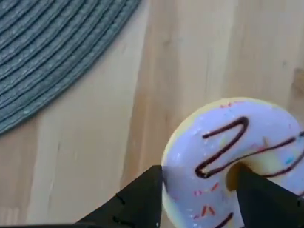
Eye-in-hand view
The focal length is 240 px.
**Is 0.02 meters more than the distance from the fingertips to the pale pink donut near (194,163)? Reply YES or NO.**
YES

